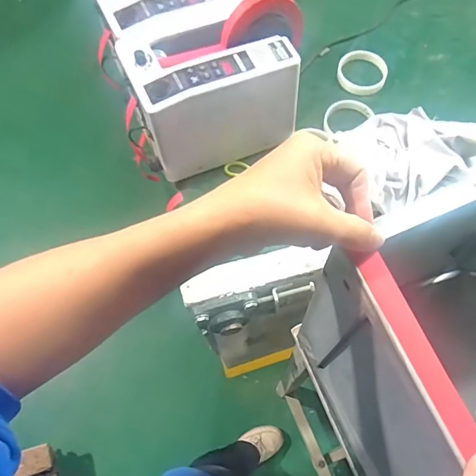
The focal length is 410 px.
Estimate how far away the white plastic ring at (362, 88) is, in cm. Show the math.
Edge pixels: (336, 73), (388, 73)
Actual size ≈ 8.9 cm
Size in pixels = 388 − 336 = 52 px
Distance = focal length × actual size ÷ size in pixels = 410 × 8.9 ÷ 52 = 70.2 cm
